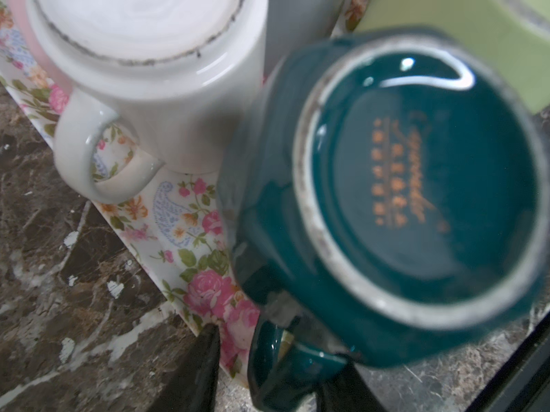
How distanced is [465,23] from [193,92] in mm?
81

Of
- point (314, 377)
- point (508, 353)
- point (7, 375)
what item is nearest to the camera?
point (314, 377)

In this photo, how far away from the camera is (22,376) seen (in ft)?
0.400

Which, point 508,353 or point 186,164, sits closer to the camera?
point 186,164

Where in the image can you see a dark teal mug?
(419,186)

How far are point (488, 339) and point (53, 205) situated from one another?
0.967ft

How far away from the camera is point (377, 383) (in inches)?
5.82

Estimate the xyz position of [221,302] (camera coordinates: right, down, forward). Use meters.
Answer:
(-0.033, 0.055, 0.139)

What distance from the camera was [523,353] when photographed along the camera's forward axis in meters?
0.164

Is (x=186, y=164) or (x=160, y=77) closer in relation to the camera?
(x=160, y=77)

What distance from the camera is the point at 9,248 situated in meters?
0.130

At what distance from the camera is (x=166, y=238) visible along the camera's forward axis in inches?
5.49

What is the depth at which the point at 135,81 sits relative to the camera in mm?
71

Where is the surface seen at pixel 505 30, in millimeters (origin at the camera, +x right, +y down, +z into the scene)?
(59, -42, 63)

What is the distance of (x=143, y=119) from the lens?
0.273ft

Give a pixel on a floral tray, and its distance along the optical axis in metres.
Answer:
[169, 213], 0.141 metres

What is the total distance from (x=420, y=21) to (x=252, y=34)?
54 mm

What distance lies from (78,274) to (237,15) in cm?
15.5

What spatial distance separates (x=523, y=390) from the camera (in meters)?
0.159
